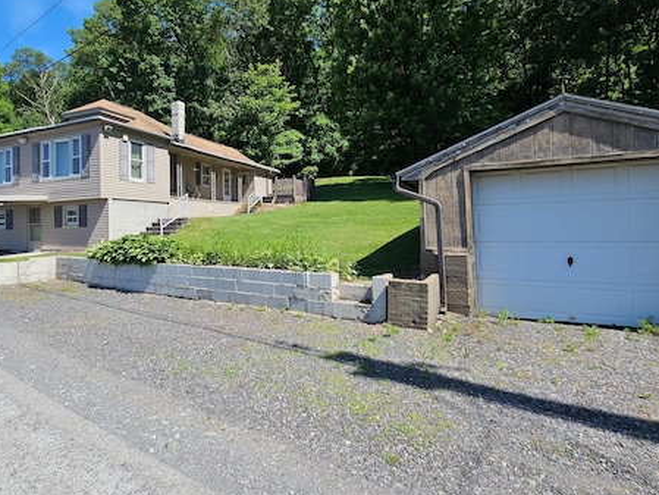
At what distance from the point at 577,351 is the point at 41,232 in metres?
18.0

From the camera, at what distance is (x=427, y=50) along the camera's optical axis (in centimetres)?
2045

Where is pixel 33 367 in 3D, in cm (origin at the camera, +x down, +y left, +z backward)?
(141, 351, -480)

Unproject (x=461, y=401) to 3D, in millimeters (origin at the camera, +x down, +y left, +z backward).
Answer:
(1400, -1194, -4094)

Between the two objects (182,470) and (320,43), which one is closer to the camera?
(182,470)

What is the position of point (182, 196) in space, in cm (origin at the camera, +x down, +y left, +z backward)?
(-234, 661, -1813)

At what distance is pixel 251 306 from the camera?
781 cm

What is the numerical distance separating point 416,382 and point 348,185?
23.8 metres

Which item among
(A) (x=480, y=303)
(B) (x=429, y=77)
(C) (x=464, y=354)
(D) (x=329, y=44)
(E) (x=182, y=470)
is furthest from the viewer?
(D) (x=329, y=44)

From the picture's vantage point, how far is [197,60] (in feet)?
94.7

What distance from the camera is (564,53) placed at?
17.3 m

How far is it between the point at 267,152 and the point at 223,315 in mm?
21605

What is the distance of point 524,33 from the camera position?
19.0 metres

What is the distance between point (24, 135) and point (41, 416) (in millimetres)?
16242

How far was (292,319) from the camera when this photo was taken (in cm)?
691

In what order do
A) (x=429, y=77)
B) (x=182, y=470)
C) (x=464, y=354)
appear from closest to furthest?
1. (x=182, y=470)
2. (x=464, y=354)
3. (x=429, y=77)

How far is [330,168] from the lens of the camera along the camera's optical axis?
33.2 m

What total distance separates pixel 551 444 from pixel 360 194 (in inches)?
776

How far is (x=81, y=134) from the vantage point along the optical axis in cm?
1415

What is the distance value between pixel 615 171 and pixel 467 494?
554cm

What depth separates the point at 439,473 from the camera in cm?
300

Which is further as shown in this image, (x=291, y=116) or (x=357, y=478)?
(x=291, y=116)

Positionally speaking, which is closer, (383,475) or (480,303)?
(383,475)
